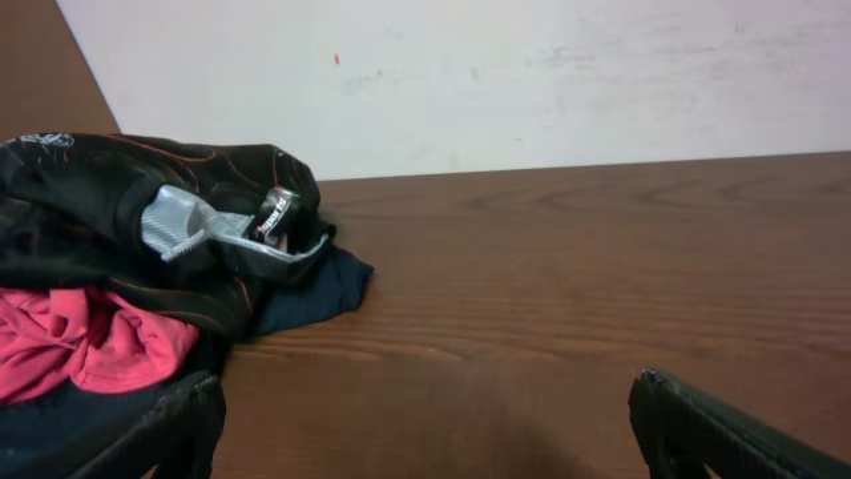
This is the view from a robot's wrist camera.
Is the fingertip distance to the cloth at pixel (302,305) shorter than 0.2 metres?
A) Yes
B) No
B) No
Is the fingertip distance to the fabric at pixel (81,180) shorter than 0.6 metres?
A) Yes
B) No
A) Yes
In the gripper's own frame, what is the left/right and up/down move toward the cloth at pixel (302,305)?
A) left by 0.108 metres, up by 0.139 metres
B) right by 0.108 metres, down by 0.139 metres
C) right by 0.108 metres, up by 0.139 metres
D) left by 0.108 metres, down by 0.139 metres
D) left by 0.108 metres, down by 0.139 metres
